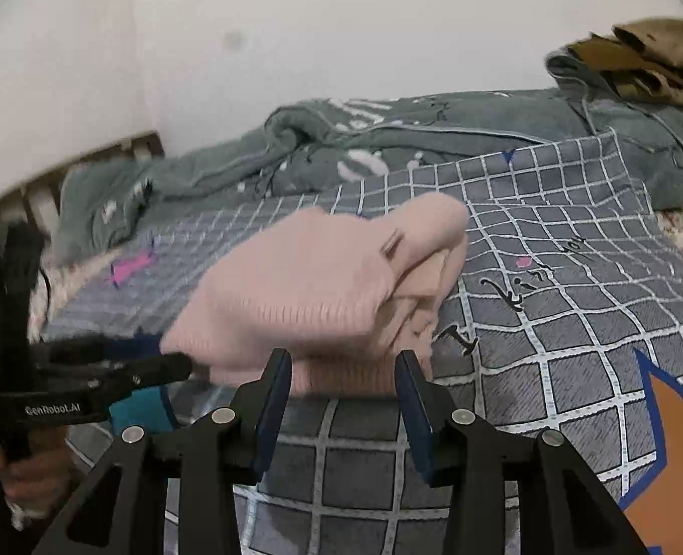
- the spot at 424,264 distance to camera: 195 millimetres
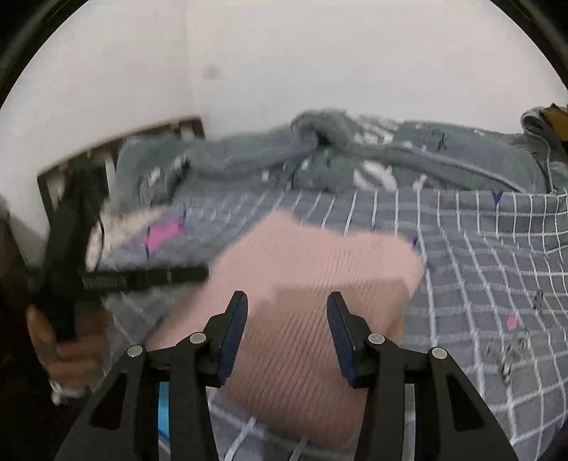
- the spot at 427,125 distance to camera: 473 millimetres
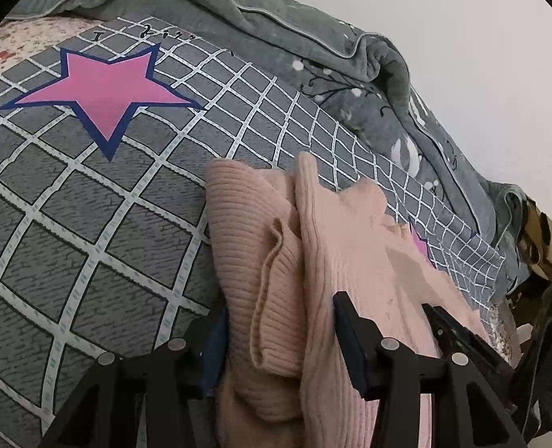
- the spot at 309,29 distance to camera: 327 millimetres
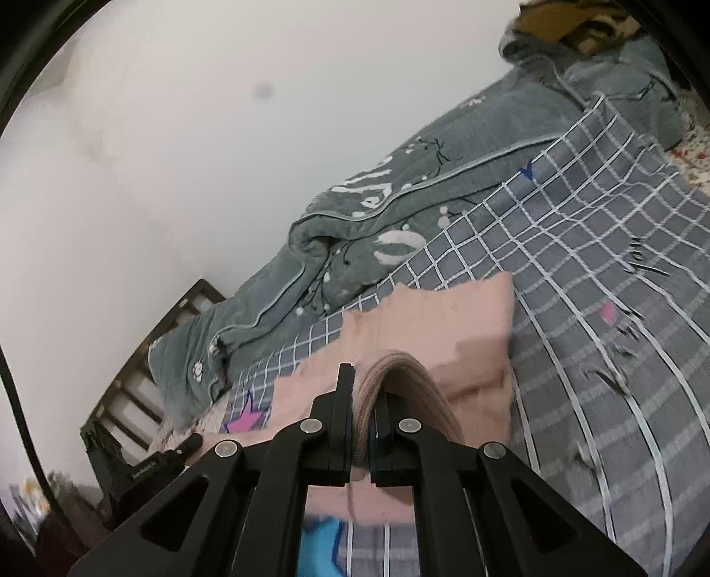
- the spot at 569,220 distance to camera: 272 millimetres
